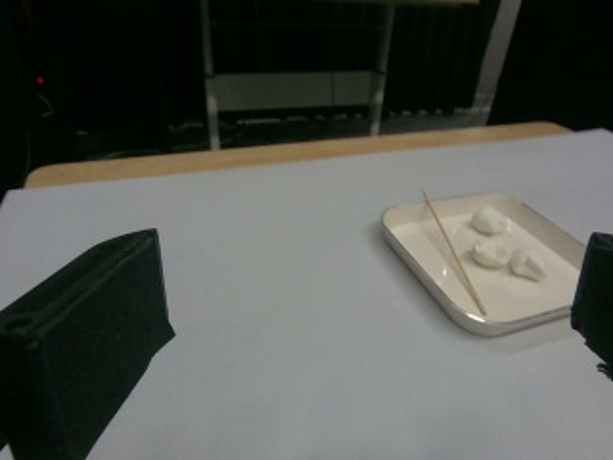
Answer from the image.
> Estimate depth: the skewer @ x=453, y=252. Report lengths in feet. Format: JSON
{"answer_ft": 1}
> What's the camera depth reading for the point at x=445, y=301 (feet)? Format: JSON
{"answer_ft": 1}
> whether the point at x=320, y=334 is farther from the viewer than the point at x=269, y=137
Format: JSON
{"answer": false}
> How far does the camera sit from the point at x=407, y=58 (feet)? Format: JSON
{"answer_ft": 7}
